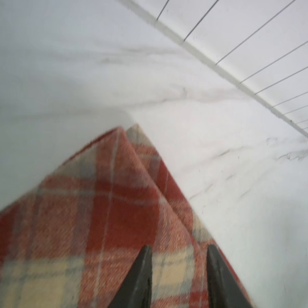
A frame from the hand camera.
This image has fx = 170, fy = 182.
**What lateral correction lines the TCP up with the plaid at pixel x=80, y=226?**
Left 7.1 centimetres

